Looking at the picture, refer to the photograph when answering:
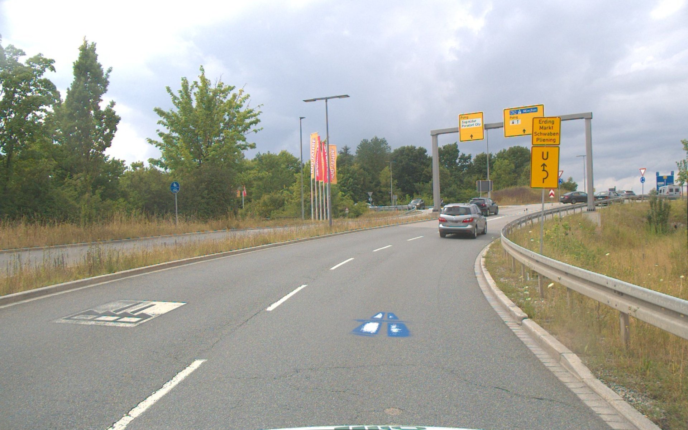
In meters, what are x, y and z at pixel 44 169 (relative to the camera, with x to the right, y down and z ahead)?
(-15.04, -1.97, 28.54)

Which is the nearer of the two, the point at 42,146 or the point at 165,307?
the point at 165,307

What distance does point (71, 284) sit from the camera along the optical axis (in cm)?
1025

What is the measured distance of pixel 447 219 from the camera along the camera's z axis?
2712 cm

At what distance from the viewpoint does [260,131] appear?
41.3 m

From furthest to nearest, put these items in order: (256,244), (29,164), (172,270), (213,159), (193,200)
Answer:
1. (213,159)
2. (193,200)
3. (29,164)
4. (256,244)
5. (172,270)

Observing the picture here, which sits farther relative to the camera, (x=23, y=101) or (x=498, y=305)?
(x=23, y=101)

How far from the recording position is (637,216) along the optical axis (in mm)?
50104

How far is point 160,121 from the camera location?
3994 cm

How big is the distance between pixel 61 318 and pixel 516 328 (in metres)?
6.10

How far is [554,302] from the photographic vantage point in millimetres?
8559

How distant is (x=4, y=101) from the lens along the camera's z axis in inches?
999

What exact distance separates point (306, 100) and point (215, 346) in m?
25.7

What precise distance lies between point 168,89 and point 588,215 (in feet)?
100

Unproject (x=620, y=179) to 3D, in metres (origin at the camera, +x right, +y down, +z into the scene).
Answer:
(5.74, -0.65, 12.28)

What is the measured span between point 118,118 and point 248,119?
54.6 feet

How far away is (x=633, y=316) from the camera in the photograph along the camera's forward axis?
5.63m

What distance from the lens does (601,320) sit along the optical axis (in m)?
6.99

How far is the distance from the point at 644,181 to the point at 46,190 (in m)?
51.3

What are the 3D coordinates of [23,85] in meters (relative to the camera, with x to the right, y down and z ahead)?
(-13.84, -5.10, 24.54)

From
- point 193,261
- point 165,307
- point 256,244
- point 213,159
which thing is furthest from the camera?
point 213,159

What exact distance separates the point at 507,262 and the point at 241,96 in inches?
1133

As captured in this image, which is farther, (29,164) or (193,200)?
(193,200)
